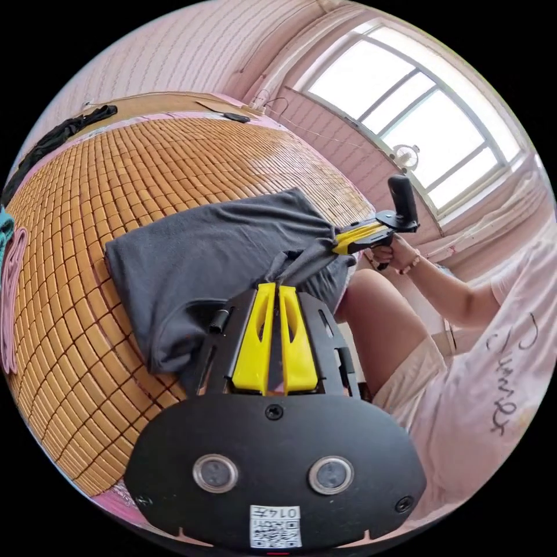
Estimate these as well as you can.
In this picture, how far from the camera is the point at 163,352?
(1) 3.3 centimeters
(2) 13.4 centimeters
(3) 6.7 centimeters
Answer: (2)
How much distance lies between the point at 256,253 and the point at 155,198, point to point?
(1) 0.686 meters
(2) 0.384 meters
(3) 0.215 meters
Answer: (3)
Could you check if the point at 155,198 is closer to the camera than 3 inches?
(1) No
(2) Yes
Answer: (1)
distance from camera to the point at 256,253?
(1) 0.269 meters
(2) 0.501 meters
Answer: (1)
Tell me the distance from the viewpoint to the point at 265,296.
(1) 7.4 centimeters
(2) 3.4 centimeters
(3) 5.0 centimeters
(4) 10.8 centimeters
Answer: (4)
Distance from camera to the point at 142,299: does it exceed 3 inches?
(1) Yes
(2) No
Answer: (1)
